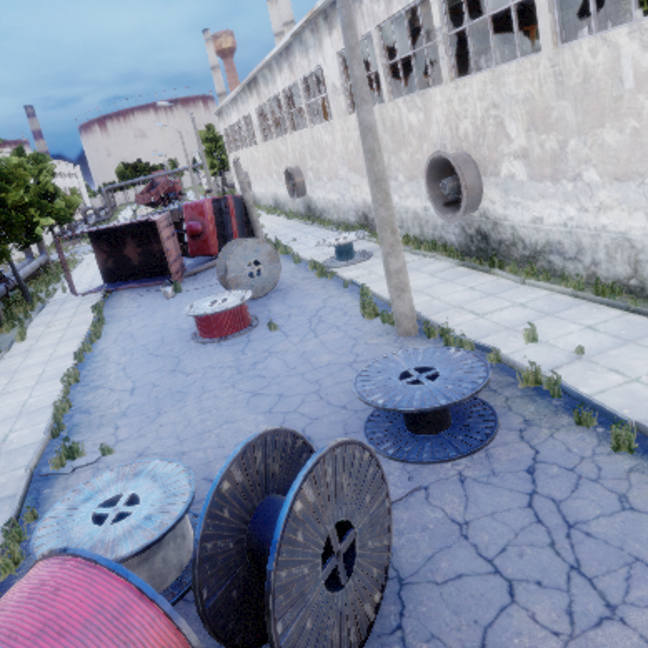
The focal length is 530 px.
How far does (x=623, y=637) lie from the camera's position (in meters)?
5.27

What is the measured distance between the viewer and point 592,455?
7570mm

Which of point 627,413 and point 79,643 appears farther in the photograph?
point 627,413

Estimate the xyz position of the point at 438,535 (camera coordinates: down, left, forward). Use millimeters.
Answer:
(2439, -1303, 6737)

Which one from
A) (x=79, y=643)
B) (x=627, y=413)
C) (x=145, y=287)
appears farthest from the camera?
(x=145, y=287)

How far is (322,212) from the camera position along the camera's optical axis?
3060 centimetres

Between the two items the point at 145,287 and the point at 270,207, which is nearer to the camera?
the point at 145,287

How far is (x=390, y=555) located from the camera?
6.05 meters

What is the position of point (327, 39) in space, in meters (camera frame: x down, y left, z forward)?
(-12.47, -0.10, 22.21)

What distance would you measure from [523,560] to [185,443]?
19.5 ft

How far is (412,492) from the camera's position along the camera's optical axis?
7.53 meters

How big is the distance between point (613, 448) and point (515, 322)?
4.85 m

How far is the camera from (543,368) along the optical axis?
9881 mm

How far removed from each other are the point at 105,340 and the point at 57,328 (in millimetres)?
4477

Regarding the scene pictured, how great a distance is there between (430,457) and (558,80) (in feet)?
29.1

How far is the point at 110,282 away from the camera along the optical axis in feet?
87.9

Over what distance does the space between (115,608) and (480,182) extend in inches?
568

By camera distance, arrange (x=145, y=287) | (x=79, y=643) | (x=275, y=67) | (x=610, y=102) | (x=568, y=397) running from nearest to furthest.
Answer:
(x=79, y=643), (x=568, y=397), (x=610, y=102), (x=145, y=287), (x=275, y=67)

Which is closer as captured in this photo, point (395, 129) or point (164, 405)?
point (164, 405)

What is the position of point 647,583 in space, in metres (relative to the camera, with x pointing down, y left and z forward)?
(2.42, -3.03, 5.71)

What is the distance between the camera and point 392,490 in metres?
7.57

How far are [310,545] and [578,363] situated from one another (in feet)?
22.5

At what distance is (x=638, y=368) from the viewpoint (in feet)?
30.6
